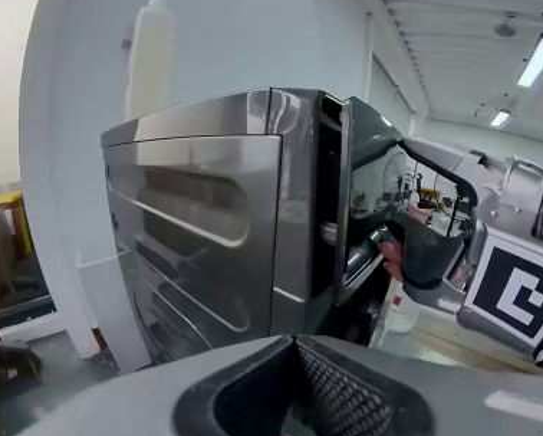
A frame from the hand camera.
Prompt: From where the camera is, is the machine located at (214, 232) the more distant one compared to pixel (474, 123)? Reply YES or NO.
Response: NO

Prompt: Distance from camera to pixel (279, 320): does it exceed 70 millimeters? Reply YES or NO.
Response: YES

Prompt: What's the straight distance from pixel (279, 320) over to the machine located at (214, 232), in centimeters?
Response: That's roughly 9.0 centimeters.

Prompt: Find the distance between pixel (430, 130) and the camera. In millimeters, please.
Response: Looks like 4407 millimeters.

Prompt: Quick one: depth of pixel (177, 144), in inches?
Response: 7.7 inches or so.

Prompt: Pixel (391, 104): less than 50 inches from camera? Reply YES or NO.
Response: NO

